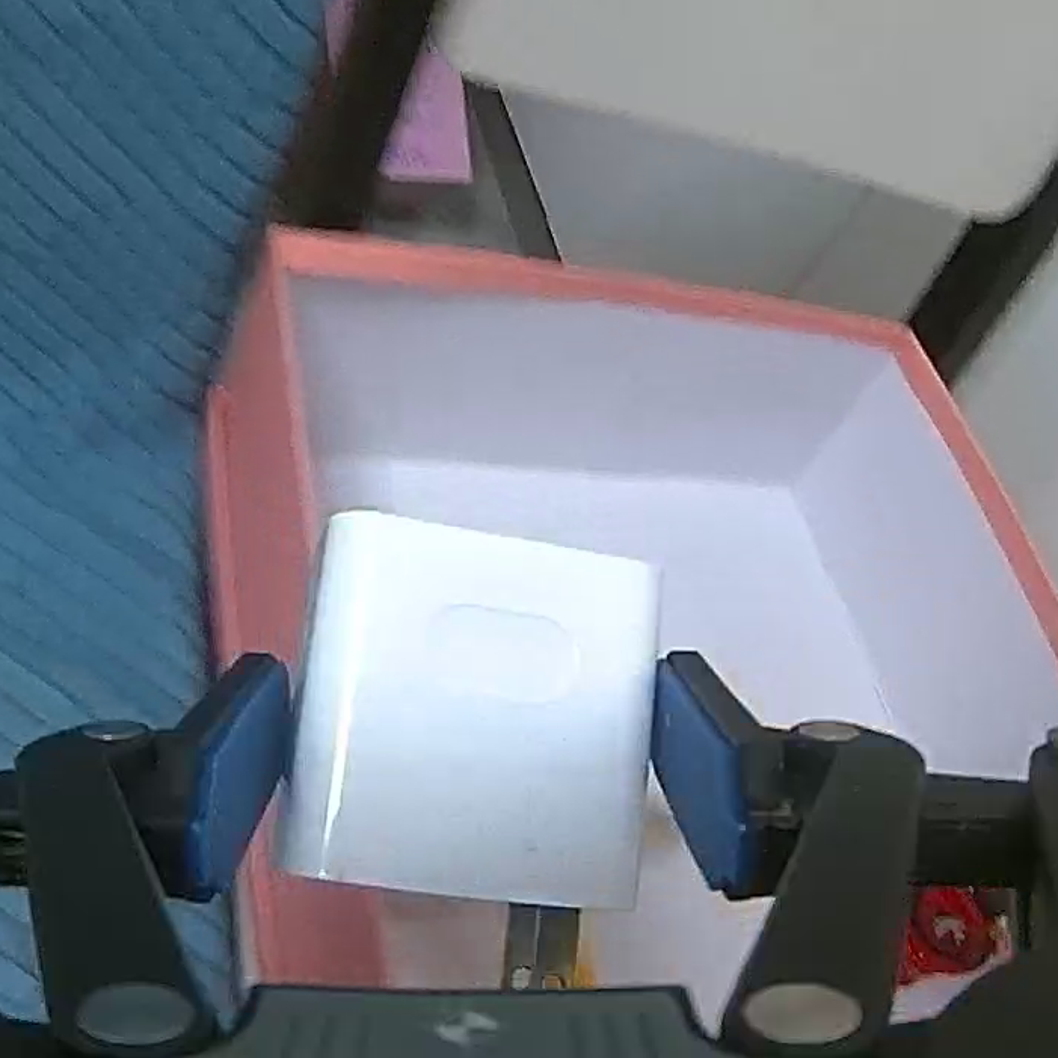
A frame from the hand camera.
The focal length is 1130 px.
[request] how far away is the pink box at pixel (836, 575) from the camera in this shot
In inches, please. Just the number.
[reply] 20.9
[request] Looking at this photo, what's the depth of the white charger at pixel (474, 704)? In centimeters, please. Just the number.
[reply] 13.9
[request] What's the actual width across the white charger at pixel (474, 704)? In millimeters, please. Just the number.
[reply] 44
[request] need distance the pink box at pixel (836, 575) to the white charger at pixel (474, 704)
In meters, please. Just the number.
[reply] 0.432
